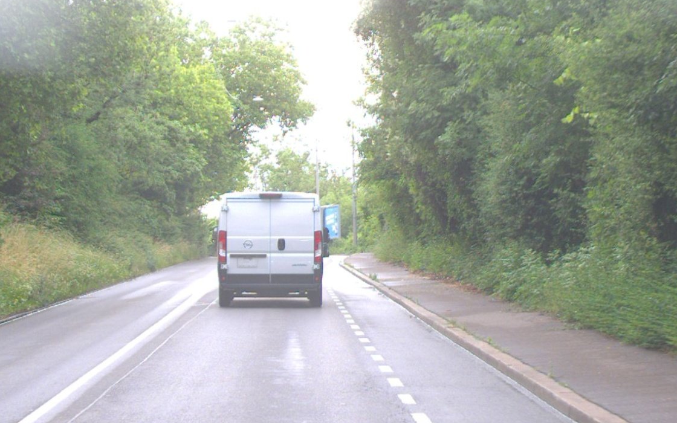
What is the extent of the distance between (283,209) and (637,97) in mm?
14466

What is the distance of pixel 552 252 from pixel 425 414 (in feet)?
61.5

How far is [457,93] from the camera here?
1788 inches

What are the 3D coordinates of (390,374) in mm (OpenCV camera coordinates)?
(527, 1665, 21178)

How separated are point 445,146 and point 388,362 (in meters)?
25.5

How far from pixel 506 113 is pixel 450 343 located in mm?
16951

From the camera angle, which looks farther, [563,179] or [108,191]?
[108,191]

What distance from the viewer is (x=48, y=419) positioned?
54.8 feet

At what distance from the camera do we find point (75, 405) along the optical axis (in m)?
18.1

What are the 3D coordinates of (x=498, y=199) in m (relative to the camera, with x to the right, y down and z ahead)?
(3.75, -0.27, 48.60)

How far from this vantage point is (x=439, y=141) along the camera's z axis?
4859 centimetres

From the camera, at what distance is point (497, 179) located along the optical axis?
43802 millimetres

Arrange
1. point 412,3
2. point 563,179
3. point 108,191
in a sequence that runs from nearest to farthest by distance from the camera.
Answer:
1. point 563,179
2. point 412,3
3. point 108,191

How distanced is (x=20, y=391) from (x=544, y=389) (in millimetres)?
5102

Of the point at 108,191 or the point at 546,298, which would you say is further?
the point at 108,191

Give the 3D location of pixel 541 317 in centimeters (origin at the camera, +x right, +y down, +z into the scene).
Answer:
(299, 154, 3042)

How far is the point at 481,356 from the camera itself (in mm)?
24379

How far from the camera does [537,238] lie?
134 ft

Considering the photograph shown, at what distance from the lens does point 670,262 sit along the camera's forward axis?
25977mm

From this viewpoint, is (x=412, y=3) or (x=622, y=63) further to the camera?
(x=412, y=3)

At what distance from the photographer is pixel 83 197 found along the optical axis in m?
70.5

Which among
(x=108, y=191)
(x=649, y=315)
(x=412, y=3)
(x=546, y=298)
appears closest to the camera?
(x=649, y=315)

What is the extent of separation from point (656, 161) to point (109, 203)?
50.2 m
